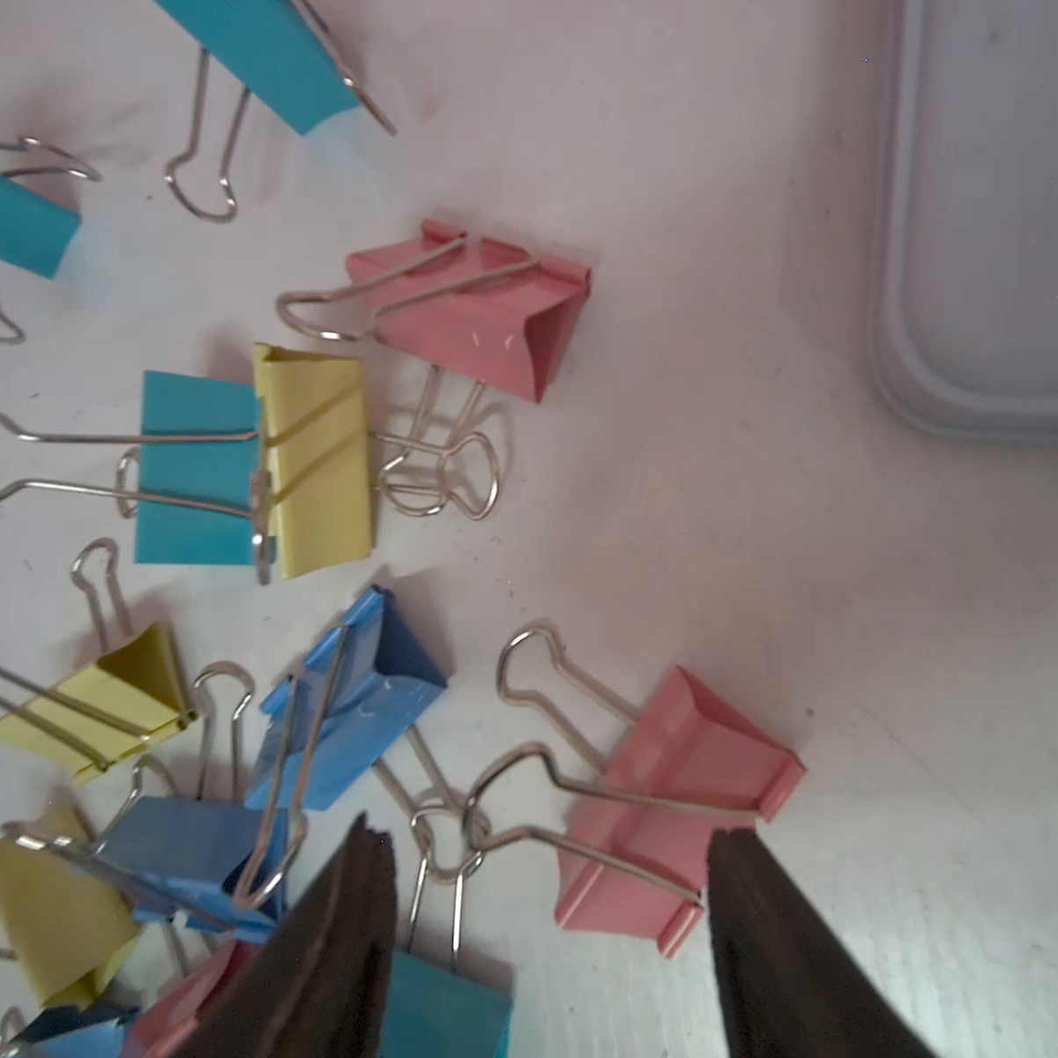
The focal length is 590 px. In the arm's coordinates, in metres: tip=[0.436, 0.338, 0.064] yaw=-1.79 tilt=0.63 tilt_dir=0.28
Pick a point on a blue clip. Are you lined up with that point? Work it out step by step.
Blue clip: at (389, 689)
Spot straight below the gripper: (630, 778)
Offset right in the image ≈ -0.057 m
Offset up in the image ≈ 0.018 m
Image right, in the arm's axes = (cos(yaw), sin(yaw)) = (cos(-1.79), sin(-1.79)) = (-0.217, -0.976)
Image up, in the arm's axes = (-sin(yaw), cos(yaw)) = (0.976, -0.217)
Move = offset right × image right + offset up × image up = -0.057 × (-0.217, -0.976) + 0.018 × (0.976, -0.217) = (0.030, 0.052) m
Target = tip + move = (0.436, 0.338) + (0.030, 0.052) = (0.466, 0.390) m
Length of the move = √(0.030² + 0.052²) = 0.060 m
Lined up (within 0.02 m)? 0.060 ≥ 0.02, so no
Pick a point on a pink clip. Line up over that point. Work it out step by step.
Pink clip: at (495, 328)
Spot straight below the gripper: (630, 778)
Offset right in the image ≈ -0.028 m
Offset up in the image ≈ 0.097 m
Image right, in the arm's axes = (cos(yaw), sin(yaw)) = (cos(-1.79), sin(-1.79)) = (-0.217, -0.976)
Image up, in the arm's axes = (-sin(yaw), cos(yaw)) = (0.976, -0.217)
Move = offset right × image right + offset up × image up = -0.028 × (-0.217, -0.976) + 0.097 × (0.976, -0.217) = (0.101, 0.006) m
Target = tip + move = (0.436, 0.338) + (0.101, 0.006) = (0.537, 0.344) m
Length of the move = √(0.101² + 0.006²) = 0.101 m
Lined up before moving (within 0.02 m)? 0.101 ≥ 0.02, so no
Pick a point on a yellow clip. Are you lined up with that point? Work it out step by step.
Yellow clip: at (306, 383)
Spot straight below the gripper: (630, 778)
Offset right in the image ≈ -0.078 m
Offset up in the image ≈ 0.088 m
Image right, in the arm's axes = (cos(yaw), sin(yaw)) = (cos(-1.79), sin(-1.79)) = (-0.217, -0.976)
Image up, in the arm's axes = (-sin(yaw), cos(yaw)) = (0.976, -0.217)
Move = offset right × image right + offset up × image up = -0.078 × (-0.217, -0.976) + 0.088 × (0.976, -0.217) = (0.103, 0.057) m
Target = tip + move = (0.436, 0.338) + (0.103, 0.057) = (0.539, 0.395) m
Length of the move = √(0.103² + 0.057²) = 0.118 m
Lined up (within 0.02 m)? 0.118 ≥ 0.02, so no
